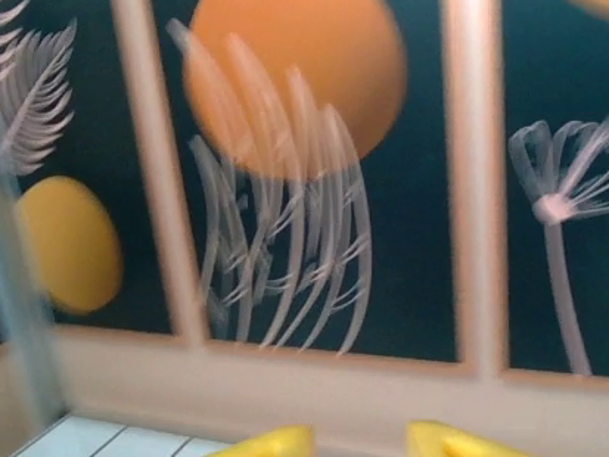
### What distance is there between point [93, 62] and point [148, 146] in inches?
About 4.3 inches

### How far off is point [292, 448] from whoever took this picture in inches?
About 3.1 inches

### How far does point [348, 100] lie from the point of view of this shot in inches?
About 21.7 inches

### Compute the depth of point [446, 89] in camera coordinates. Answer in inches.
About 20.1 inches

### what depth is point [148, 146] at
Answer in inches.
About 26.2 inches

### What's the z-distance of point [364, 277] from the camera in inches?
About 23.5 inches

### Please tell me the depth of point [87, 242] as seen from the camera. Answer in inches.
About 29.5 inches

